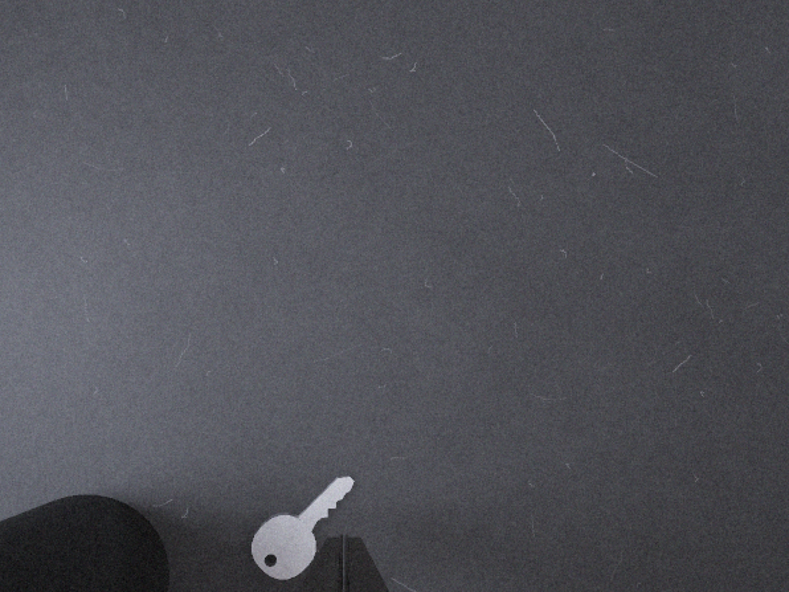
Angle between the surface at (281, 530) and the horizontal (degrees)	0
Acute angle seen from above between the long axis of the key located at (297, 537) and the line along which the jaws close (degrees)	44
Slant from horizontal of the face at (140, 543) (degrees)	83
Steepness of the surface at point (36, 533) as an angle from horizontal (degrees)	83
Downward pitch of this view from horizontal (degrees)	79
